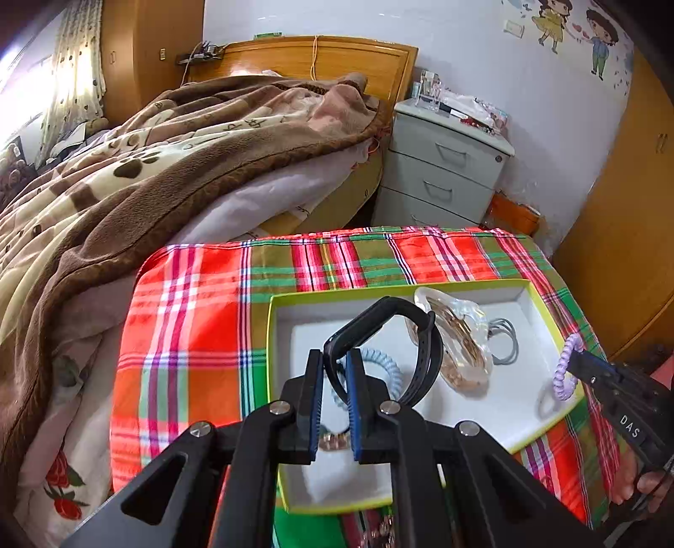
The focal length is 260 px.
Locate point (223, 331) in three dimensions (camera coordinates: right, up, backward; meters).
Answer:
(-0.088, -0.033, -0.194)

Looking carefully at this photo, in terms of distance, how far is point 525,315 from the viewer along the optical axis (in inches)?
9.43

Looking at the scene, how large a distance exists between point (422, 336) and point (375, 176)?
77.8 cm

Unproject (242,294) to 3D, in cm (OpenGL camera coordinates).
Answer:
(-7.9, -0.4, -21.6)

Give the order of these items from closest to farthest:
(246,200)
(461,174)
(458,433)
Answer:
(458,433) → (246,200) → (461,174)

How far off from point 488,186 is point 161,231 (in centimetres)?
87.2

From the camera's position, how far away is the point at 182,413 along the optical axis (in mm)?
148

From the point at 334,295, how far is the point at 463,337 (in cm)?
10.8

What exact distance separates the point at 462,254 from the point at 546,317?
13.0 centimetres

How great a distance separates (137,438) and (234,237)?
33.3 cm

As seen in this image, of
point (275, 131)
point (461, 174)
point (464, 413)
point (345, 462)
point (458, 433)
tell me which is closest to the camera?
point (458, 433)

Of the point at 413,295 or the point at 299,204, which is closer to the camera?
the point at 413,295

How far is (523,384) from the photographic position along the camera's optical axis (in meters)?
0.187

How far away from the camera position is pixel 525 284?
23.7cm

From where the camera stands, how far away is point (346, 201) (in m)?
0.695

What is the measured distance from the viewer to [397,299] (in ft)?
0.428

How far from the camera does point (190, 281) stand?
21.8 centimetres

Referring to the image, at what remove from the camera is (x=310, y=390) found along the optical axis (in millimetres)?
89

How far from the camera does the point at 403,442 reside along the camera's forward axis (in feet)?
0.201

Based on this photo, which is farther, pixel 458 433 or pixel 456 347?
pixel 456 347

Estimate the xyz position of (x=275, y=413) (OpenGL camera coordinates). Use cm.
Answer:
(-1.9, -4.0, -7.5)

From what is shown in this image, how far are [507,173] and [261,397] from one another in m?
1.170

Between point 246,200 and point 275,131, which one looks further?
point 275,131
